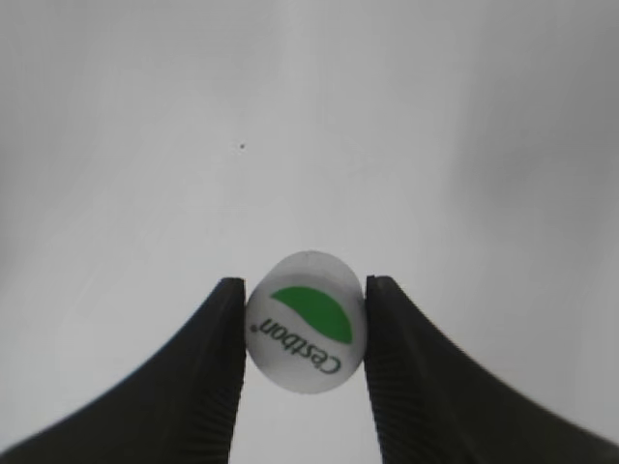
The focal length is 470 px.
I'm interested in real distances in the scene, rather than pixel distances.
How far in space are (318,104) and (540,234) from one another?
10.3 centimetres

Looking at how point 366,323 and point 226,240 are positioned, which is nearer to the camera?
point 366,323

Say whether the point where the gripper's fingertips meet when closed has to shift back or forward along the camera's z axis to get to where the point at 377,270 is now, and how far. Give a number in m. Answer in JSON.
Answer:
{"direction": "forward", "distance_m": 0.081}

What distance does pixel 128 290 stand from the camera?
219 mm

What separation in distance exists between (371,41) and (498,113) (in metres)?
0.057

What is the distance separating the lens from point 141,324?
0.727ft

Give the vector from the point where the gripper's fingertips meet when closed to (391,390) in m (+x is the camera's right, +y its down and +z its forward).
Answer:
(0.016, 0.008, -0.029)

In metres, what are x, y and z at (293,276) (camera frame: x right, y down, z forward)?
(-0.004, 0.014, 0.109)

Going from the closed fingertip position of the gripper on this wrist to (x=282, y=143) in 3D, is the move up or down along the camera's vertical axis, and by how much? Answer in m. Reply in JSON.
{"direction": "up", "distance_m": 0.055}

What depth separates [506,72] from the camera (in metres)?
0.182

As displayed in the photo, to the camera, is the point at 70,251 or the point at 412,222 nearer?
the point at 412,222

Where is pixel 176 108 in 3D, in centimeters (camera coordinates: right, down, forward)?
(-5.7, -4.5, 20.2)

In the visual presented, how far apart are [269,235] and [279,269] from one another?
9.4 cm

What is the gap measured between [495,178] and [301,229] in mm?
82

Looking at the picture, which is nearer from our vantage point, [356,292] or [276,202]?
[356,292]

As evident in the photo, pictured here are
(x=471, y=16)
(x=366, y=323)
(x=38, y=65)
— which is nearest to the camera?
(x=366, y=323)

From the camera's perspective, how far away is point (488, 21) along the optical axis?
0.591 ft

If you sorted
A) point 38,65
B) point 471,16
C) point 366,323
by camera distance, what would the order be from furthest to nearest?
point 38,65, point 471,16, point 366,323

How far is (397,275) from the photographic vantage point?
0.662 feet

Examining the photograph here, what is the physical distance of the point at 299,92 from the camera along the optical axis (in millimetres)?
194

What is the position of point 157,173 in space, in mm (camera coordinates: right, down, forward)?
(-68, -18, 208)

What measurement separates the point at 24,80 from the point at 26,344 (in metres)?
0.124

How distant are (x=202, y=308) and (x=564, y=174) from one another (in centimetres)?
15.3

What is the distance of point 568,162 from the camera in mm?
185

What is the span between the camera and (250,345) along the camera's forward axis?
0.113 meters

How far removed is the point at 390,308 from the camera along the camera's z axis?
3.87 inches

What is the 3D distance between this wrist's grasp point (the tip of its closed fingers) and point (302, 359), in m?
0.014
